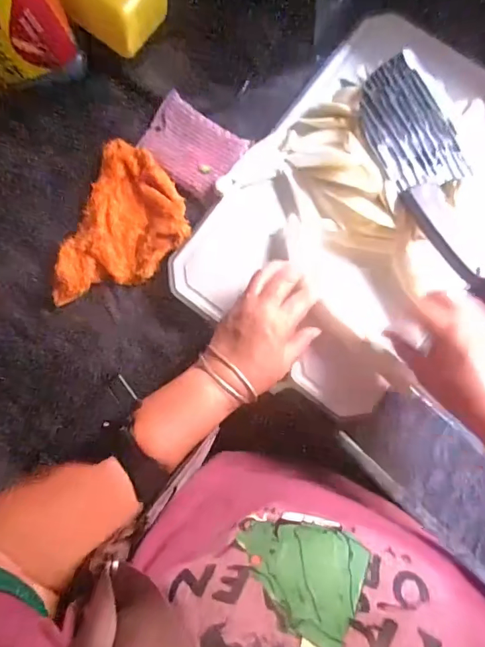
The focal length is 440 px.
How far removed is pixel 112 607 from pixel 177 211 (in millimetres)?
353

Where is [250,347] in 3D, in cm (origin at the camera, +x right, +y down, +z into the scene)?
(0.7, 2.0, 36.9)

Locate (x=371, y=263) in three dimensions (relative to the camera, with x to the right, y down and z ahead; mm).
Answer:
(126, -58, 433)

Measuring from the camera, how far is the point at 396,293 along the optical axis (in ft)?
1.39

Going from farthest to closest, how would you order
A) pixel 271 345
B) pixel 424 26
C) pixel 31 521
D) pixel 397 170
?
1. pixel 424 26
2. pixel 397 170
3. pixel 271 345
4. pixel 31 521

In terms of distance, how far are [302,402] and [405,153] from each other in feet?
0.85

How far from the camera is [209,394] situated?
36.8cm

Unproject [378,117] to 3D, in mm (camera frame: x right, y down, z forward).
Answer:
(130, -197, 423)

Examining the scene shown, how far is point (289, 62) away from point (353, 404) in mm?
379

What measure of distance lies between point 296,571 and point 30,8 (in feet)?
1.69

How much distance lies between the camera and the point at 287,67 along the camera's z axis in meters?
0.49

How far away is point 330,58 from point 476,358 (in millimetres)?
344

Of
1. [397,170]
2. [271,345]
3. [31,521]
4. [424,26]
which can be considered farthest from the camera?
[424,26]

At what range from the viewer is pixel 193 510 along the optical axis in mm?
352

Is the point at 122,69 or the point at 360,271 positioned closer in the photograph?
the point at 360,271

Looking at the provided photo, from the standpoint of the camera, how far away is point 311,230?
1.455 ft

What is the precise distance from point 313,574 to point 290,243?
29.6cm

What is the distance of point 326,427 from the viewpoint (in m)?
0.45

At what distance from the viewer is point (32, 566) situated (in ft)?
0.94

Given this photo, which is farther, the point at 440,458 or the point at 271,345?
the point at 440,458

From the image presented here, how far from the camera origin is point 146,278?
47.7 centimetres

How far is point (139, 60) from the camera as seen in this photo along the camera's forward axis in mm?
496

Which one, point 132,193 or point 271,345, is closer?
point 271,345
